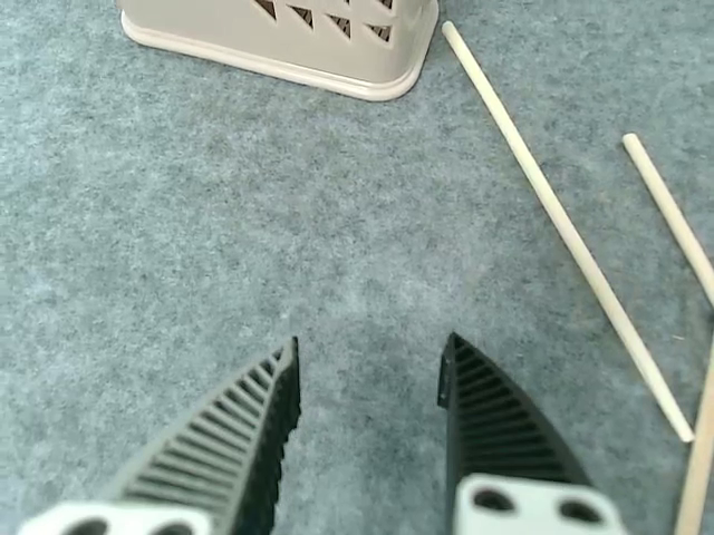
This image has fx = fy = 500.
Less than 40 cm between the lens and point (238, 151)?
Yes
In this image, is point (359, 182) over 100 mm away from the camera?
Yes
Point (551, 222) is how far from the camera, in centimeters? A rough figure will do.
20 cm from the camera.
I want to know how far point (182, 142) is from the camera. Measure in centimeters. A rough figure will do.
I'd estimate 22 cm.
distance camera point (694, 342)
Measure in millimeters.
Roughly 184 mm.
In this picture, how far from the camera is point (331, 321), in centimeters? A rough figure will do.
It's 19 cm away.
